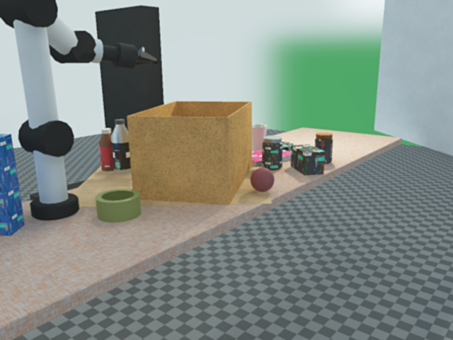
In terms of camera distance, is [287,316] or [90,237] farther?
[287,316]

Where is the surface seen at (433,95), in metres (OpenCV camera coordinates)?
(2.413, -0.870, 4.856)

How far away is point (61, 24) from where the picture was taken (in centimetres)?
97.3

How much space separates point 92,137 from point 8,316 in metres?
5.665

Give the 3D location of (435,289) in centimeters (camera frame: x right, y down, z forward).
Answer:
(99.4, 56.7, 198.0)

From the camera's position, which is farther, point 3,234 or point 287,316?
point 287,316

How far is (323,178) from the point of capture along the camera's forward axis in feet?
4.294

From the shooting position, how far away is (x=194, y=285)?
2.046 metres

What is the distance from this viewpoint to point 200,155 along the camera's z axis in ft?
3.388

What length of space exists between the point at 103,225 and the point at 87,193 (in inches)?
10.00

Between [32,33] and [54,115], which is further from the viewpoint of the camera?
[54,115]

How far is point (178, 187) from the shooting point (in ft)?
3.503

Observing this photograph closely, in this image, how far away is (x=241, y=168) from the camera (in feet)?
3.932

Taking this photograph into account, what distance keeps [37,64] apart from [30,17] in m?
0.095

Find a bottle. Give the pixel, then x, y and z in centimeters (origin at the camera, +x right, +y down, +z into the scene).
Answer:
(106, 150), at (-39.3, -6.4, 136.3)

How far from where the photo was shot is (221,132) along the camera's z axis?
1.006 m

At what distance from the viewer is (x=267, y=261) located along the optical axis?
2278mm

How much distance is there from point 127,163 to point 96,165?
3.221m
